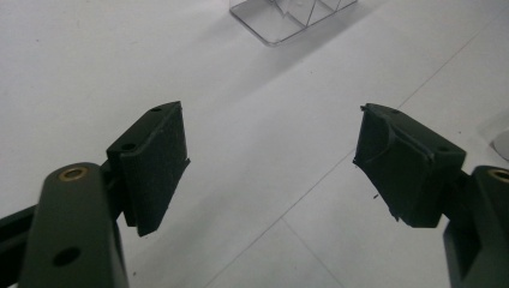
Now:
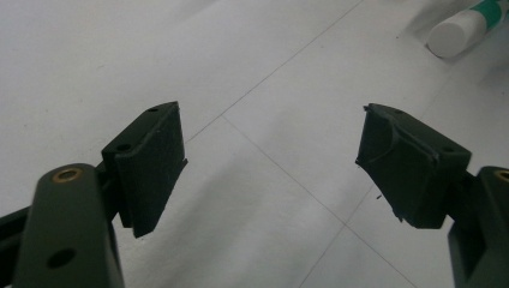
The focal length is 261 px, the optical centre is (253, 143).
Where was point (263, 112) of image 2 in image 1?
[325, 216]
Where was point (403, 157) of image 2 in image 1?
on the gripper
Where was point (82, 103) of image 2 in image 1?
hidden
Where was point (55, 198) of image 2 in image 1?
on the gripper
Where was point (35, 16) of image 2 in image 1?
[95, 84]
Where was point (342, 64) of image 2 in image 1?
hidden
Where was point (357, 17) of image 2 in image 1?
[417, 106]
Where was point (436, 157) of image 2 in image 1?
on the gripper
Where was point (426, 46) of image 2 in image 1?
[491, 144]
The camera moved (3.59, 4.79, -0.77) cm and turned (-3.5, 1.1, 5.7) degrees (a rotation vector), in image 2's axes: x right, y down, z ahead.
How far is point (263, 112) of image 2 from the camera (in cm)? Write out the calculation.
Match in image 1: (325, 216)
Lens distortion: small
Without the rotation = (325, 216) rotated by (3.5, -1.1, -5.7) degrees = (325, 192)
Disparity in y = 192 − 112 = 80 px
Pixels from centre = 192 − 143 = 49 px
Depth = (focal length × move down − pixels from centre × move ahead) / disparity = (261 × 4.79 − 49 × (-0.77)) / 80 = (1250.19 − (-37.73)) / 80 = 1287.92 / 80 = 16.1 cm
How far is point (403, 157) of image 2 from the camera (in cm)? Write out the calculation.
Match in image 1: it moves with the camera, so can't triangulate
Depth by eye ≈ 8.1 cm
